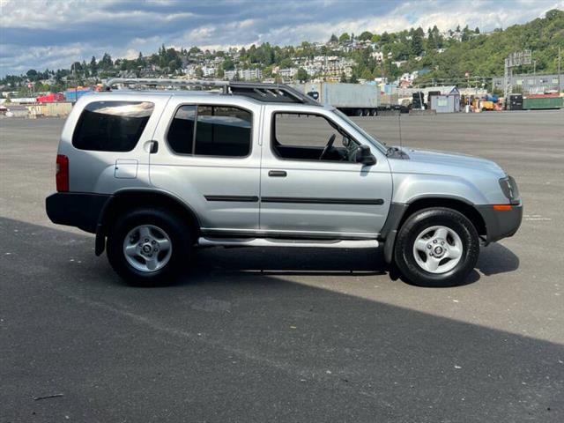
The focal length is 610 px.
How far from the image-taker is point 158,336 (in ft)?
16.1

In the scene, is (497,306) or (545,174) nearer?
(497,306)

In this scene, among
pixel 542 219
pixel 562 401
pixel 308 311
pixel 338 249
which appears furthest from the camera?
pixel 542 219

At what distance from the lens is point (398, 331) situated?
5.00 metres

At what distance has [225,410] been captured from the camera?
12.2 feet

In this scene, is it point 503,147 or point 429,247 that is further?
point 503,147

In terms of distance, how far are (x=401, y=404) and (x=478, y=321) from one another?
5.75 ft

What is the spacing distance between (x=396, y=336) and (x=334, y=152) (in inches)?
86.1

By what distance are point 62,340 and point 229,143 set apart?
8.23 feet

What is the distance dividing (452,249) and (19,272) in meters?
4.67

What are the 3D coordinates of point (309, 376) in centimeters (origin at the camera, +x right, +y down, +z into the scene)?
(19, 113, 419)

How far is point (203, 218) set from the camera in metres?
6.21

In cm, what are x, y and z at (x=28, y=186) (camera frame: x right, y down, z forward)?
(-548, -54, 1325)

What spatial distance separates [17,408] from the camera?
3.76m

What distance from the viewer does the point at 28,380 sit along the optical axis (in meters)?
4.14

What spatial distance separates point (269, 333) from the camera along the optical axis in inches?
196

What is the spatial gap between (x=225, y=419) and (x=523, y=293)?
363cm

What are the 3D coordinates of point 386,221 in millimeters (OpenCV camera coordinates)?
(1049, 102, 6156)

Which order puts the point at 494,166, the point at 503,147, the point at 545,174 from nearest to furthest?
1. the point at 494,166
2. the point at 545,174
3. the point at 503,147

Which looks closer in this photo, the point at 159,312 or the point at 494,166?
the point at 159,312

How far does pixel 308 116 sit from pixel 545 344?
3085 mm

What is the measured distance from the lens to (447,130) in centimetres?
3416

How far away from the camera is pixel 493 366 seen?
4363 millimetres
